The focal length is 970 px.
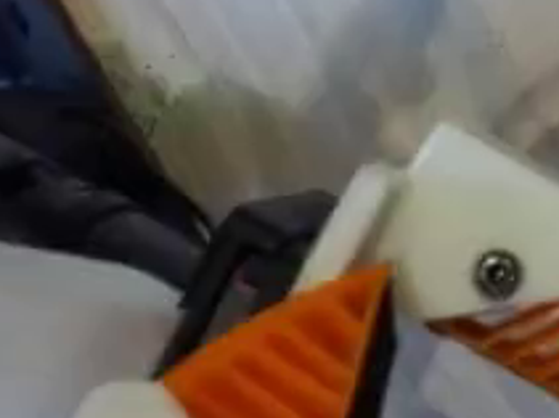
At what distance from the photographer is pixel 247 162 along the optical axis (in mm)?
411

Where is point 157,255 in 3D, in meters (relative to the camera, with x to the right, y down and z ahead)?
(-0.028, 0.011, 0.247)

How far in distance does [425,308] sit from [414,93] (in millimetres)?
190

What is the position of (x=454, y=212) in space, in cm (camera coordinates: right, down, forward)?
(3.6, 0.1, 19.7)

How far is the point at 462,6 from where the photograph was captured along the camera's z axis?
0.364m

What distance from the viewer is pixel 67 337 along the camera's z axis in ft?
0.654

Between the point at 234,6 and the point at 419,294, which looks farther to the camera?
the point at 234,6

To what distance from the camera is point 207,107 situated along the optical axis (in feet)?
1.360

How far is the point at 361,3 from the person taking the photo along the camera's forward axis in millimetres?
380

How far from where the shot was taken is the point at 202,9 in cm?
40.9

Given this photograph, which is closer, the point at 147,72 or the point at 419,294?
the point at 419,294

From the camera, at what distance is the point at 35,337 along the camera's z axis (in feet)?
0.640

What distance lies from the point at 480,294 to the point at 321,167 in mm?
205

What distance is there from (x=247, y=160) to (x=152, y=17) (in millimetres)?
69

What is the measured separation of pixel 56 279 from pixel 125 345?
1.8 centimetres

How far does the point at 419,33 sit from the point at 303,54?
4.9 centimetres

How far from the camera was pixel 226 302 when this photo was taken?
20.5 cm

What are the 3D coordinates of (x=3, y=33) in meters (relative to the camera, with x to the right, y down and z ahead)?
(-0.108, -0.071, 0.436)

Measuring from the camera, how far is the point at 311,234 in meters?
0.216

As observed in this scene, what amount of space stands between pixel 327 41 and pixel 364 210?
0.208 meters
